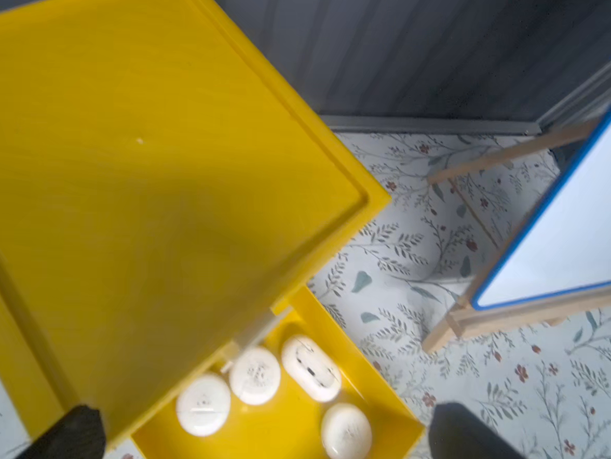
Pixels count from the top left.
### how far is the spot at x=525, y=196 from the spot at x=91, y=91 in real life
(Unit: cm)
58.8

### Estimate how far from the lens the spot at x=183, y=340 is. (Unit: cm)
13.7

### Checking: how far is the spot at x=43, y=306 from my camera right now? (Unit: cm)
12.5

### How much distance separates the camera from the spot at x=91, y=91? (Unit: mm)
167

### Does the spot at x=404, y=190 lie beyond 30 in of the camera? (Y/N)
N

